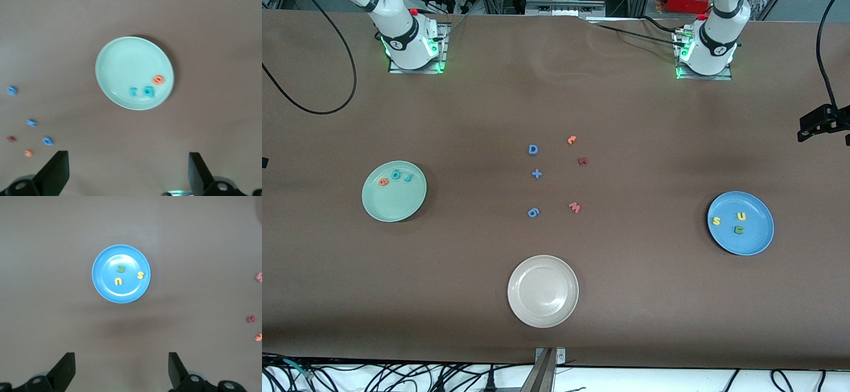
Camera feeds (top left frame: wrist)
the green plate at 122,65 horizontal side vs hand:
Left.
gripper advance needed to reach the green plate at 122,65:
37.8 cm.
